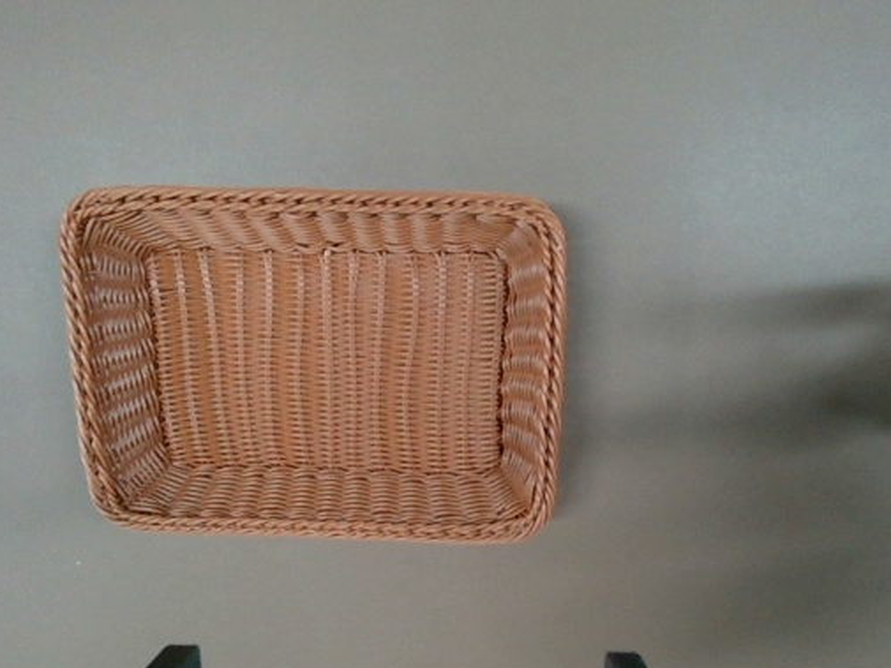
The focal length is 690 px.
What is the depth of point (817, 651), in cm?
59.1
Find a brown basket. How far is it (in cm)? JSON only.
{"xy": [306, 362], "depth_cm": 53.6}
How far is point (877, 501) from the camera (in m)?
0.560
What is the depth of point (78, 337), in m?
0.479
